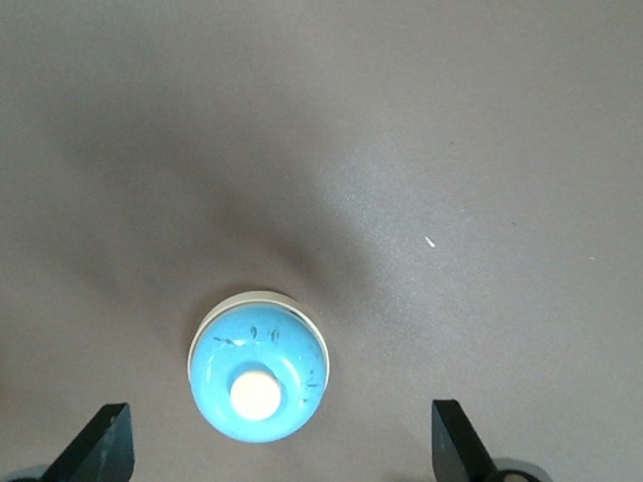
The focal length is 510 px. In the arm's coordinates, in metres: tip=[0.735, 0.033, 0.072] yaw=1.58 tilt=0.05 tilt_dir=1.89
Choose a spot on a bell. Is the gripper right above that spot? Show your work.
Bell: pixel (258, 368)
Where the gripper would land: (282, 364)
Error right in the image ≈ -0.010 m
Error up in the image ≈ -0.001 m
Image right, in the arm's axes = (cos(yaw), sin(yaw)) = (cos(1.58), sin(1.58)) = (-0.009, 1.000)
Image up, in the arm's axes = (-sin(yaw), cos(yaw)) = (-1.000, -0.009)
Move = error right × image right + error up × image up = -0.010 × (-0.009, 1.000) + (-0.001) × (-1.000, -0.009) = (0.001, -0.010) m
New position = tip + move = (0.735, 0.033) + (0.001, -0.010) = (0.736, 0.023) m
Length of the move = √(0.001² + (-0.010)²) = 0.010 m
Lined up (within 0.02 m)? 0.010 < 0.02, so yes
